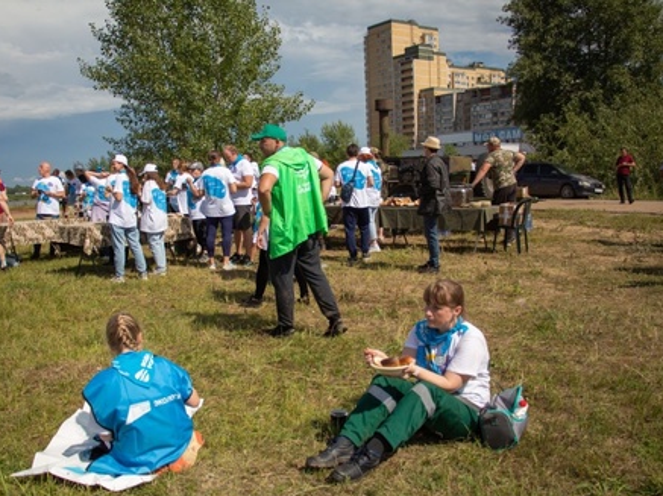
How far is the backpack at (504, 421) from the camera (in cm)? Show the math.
Endpoints: (505, 389), (505, 448)
Real size ≈ 33.7 cm
Size in the image = 448 - 389 = 59 px
Focal length ≈ 610 px
Depth = focal length × real size / size in the image = 610 × 33.7 / 59 = 348.4 cm
